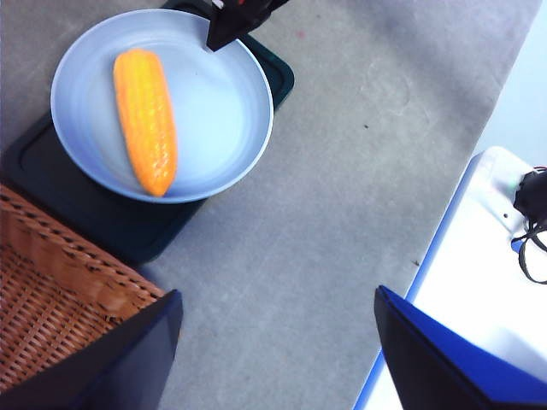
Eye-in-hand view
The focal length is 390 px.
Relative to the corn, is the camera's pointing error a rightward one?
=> yes
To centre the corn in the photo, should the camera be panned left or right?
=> left
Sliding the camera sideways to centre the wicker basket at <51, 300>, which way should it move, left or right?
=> left
